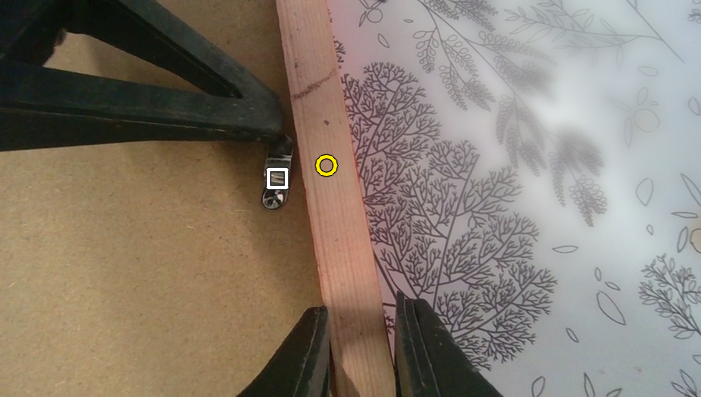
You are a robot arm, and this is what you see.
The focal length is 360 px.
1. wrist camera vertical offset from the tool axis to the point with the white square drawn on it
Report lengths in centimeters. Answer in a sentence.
The point with the white square drawn on it is 3.3 cm up.
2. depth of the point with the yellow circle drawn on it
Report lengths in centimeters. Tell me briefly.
Estimated at 9.6 cm.
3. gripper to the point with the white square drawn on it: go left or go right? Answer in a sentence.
Pretty sure it's left.
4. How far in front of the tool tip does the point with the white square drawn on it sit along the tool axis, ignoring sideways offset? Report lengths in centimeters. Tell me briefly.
2.6 cm along the approach axis.
